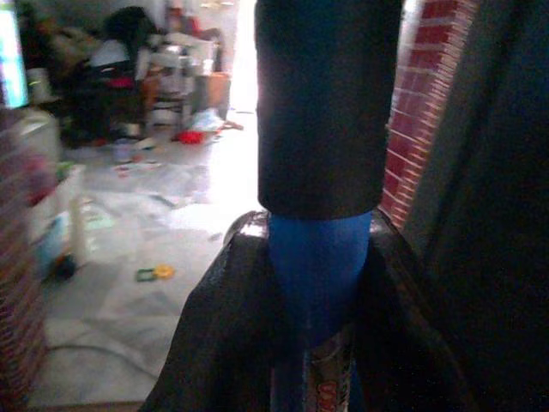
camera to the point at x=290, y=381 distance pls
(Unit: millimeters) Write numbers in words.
Seventy-seven millimetres.
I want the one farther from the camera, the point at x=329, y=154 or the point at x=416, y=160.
The point at x=416, y=160.
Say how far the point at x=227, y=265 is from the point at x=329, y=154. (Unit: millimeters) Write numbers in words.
Twenty-nine millimetres.
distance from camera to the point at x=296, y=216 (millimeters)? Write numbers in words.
Sixty-two millimetres.
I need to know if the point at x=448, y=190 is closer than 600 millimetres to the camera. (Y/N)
N.
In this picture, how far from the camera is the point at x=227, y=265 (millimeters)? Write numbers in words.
Sixty-eight millimetres.
